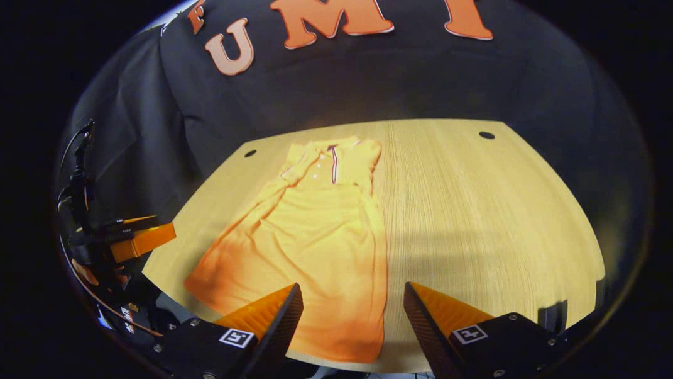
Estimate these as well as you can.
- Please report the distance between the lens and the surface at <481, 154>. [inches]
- 14.9 in.
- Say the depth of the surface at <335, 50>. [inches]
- 18.6 in.
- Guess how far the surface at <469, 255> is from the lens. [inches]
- 8.1 in.
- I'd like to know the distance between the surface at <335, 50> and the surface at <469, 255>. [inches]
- 25.7 in.
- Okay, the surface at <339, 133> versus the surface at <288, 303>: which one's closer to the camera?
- The surface at <288, 303>.
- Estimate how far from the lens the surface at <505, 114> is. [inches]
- 18.5 in.
